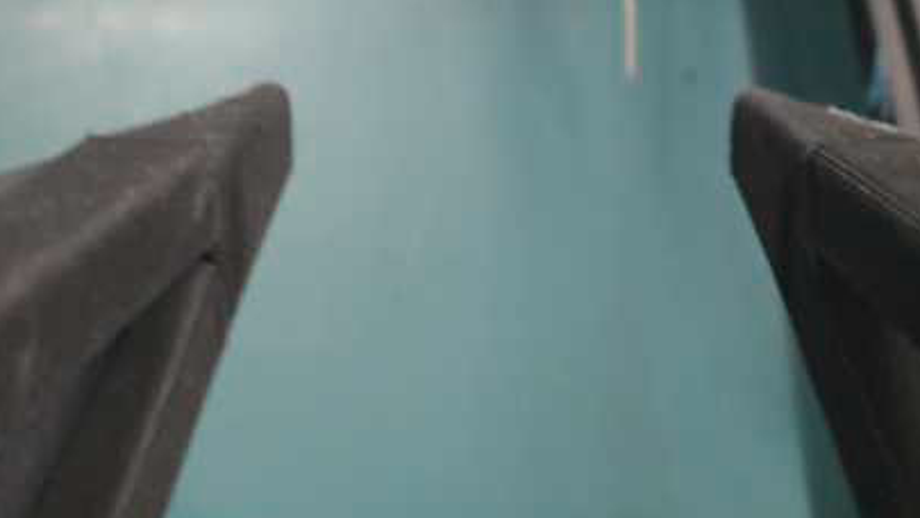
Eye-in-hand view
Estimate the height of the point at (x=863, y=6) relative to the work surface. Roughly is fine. It's 3 cm up.
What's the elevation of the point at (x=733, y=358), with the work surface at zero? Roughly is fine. It's 0 cm up.
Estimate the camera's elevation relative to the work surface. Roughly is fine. It's 31 cm up.
